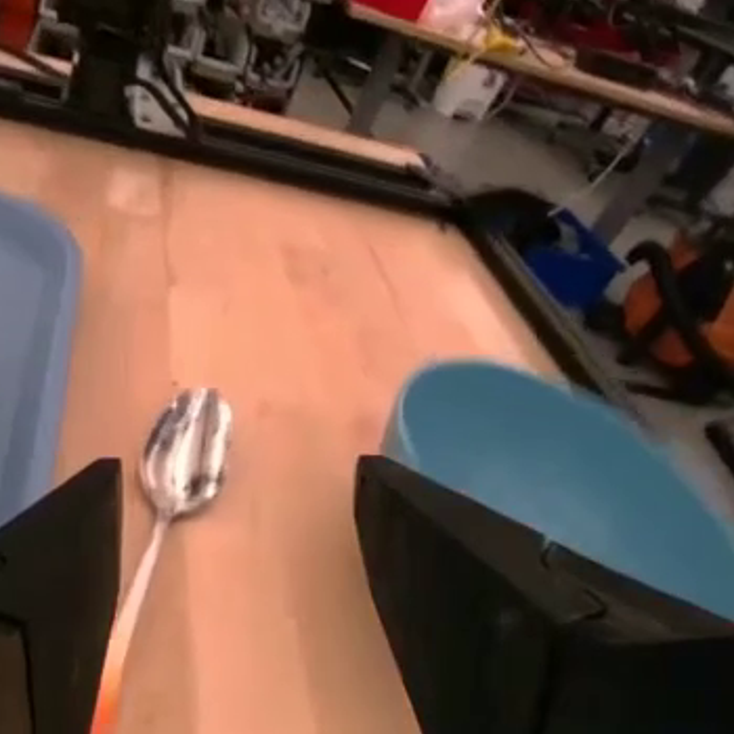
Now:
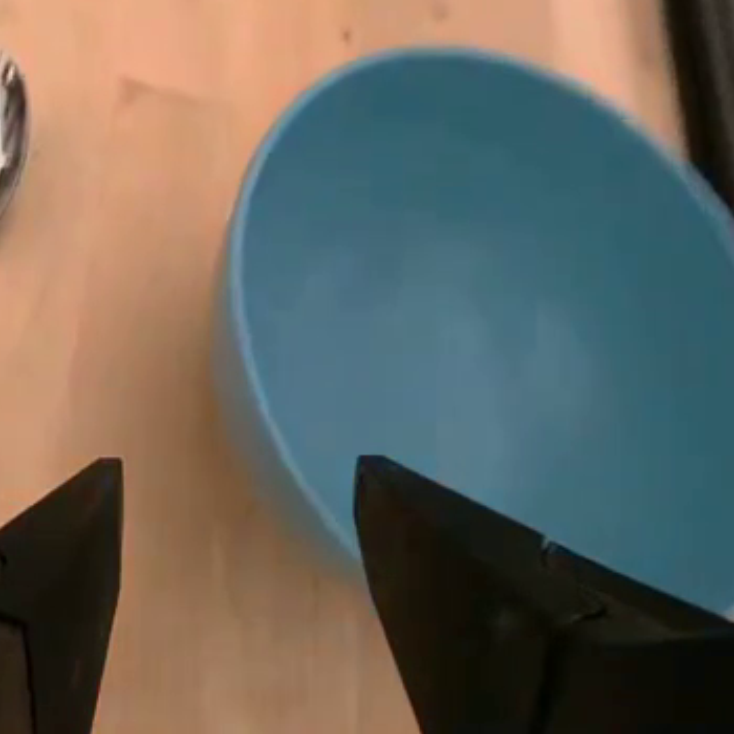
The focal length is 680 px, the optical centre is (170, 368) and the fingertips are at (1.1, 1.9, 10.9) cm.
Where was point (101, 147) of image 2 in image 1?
[253, 441]
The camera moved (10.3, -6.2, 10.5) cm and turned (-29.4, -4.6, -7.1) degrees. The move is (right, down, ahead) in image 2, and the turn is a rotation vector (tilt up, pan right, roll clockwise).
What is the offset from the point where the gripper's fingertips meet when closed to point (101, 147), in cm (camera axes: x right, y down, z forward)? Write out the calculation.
Match in image 1: (253, 441)
Lens distortion: small
Corrected for the turn = (253, 441) rotated by (29.4, 4.6, 7.1) degrees = (332, 90)
Shift in x = 332 - 101 = 231 px
Pixels from centre = 332 - 170 = 162 px
Depth = (focal length * move right - pixels from centre * move ahead) / shift = (680 * 10.3 - 162 * 10.5) / 231 = (7004 - 1701) / 231 = 5303 / 231 = 23.0 cm
Right of the camera = (x - centre x) * depth / focal length = (101 - 170) * 23.0 / 680 = -2.3 cm
Down from the camera = (y - centre y) * depth / focal length = (147 - 368) * 23.0 / 680 = -7.5 cm
Offset = (right, down, depth) - fingertips = (-2.3, -7.5, 23.0) - (1.1, 1.9, 10.9) = (-3.4, -9.4, 12.1) cm
If I closed now, would that point be between the fingertips? no
